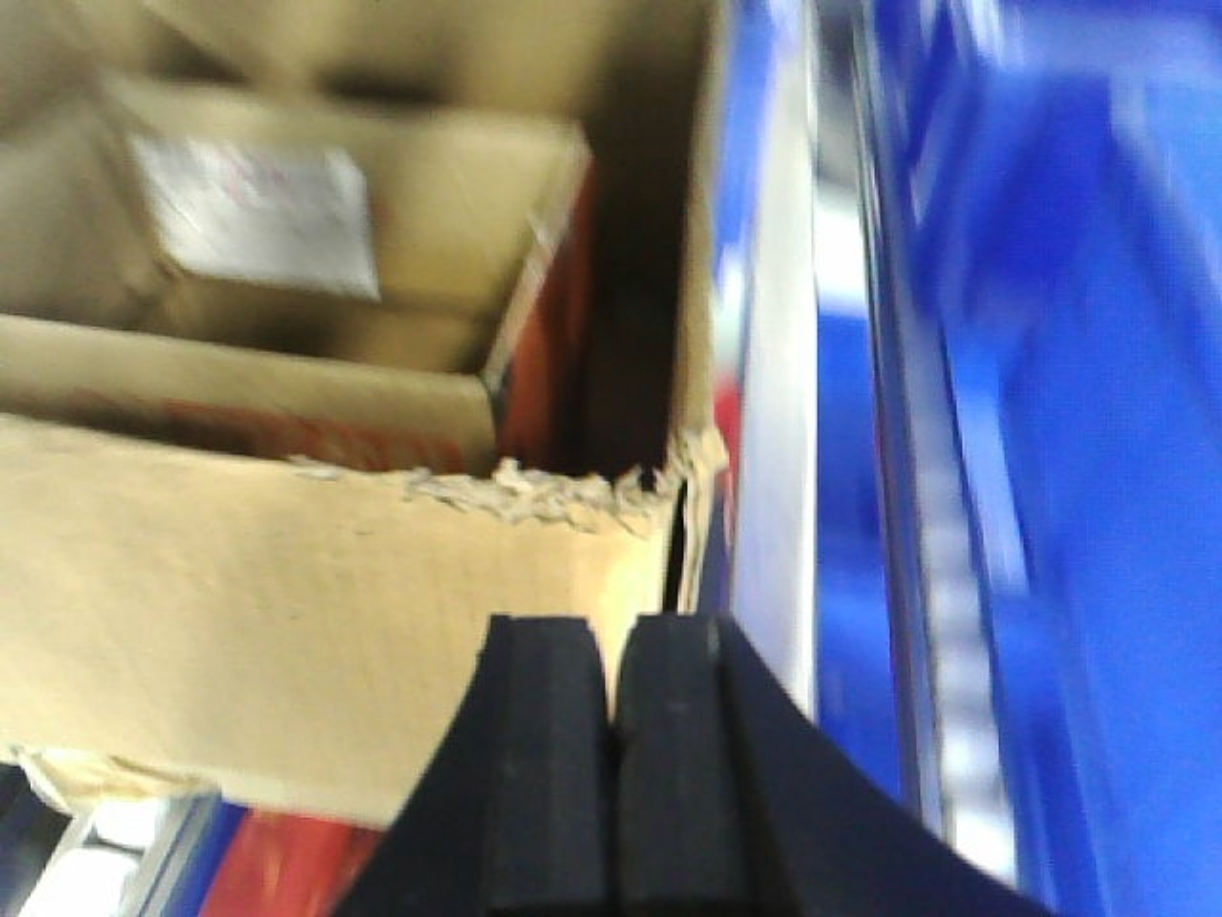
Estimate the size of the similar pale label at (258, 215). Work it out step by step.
Real size ≈ 10.7 cm
Opposite edges: (145, 205), (370, 226)
Size in the image = sqrt((370 - 145)^2 + (226 - 205)^2) = 226 px
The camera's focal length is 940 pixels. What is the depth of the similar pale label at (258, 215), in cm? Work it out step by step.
Depth = focal length * real size / size in the image = 940 * 10.7 / 226 = 44.5 cm
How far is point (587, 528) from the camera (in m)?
0.187
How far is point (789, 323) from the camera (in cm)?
50.5
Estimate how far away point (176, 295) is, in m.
0.466
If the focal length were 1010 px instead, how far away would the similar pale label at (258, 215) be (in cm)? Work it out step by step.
Depth = focal length * real size / size in the image = 1010 * 10.7 / 226 = 47.8 cm
